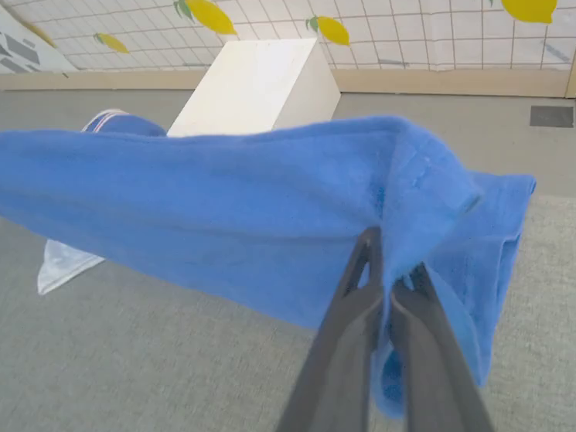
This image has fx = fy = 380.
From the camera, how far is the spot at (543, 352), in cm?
16.1 centimetres
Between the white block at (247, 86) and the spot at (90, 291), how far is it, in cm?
54.2 centimetres
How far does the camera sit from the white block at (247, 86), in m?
0.748 metres
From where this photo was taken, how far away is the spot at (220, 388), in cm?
22.0 centimetres
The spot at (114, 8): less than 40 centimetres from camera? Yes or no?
no
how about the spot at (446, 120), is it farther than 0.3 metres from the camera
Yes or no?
yes
